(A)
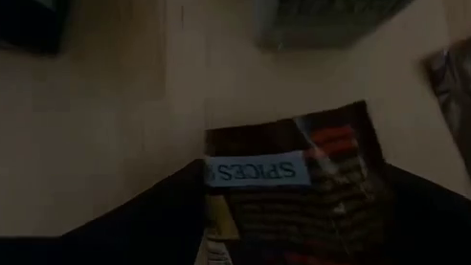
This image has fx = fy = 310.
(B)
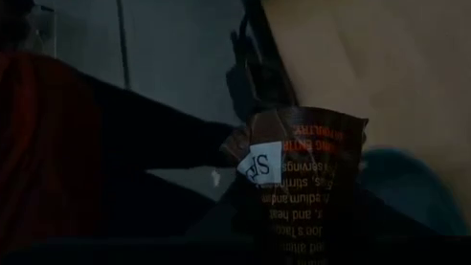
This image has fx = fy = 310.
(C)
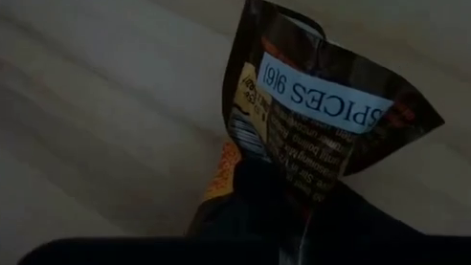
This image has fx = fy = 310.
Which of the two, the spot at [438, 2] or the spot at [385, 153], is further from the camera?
The spot at [438, 2]

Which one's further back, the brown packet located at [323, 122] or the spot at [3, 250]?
The spot at [3, 250]

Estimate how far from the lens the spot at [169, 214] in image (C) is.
13.2 cm

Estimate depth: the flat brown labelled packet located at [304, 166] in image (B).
8.1 cm

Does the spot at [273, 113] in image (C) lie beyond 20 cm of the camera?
No

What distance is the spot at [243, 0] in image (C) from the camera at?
11.6 cm

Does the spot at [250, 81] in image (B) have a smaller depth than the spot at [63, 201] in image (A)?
No

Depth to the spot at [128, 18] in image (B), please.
236.5 cm

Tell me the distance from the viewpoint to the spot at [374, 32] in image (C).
10.6 cm

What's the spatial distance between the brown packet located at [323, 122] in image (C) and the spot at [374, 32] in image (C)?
5.5 cm

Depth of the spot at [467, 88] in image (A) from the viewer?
11.2 cm

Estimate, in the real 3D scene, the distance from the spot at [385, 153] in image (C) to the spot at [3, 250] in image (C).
16.8 cm

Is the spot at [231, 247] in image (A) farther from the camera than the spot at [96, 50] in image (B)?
No

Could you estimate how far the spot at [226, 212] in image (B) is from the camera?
6.9 cm

